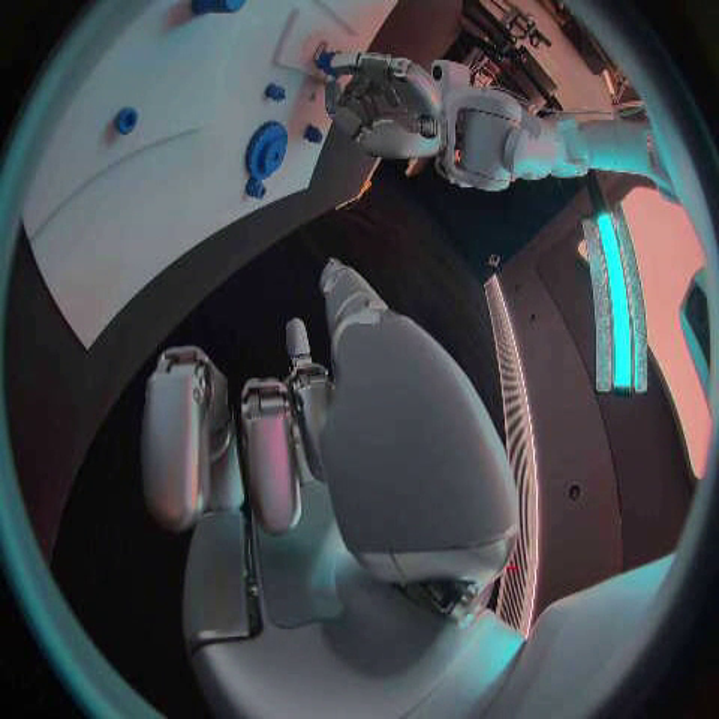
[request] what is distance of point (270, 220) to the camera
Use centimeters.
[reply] 31.7 centimeters
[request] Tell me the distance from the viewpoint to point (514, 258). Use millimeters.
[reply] 1980 millimeters
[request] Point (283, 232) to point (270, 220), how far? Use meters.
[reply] 0.072 meters
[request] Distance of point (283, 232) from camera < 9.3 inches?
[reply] no
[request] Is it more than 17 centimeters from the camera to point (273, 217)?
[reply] yes
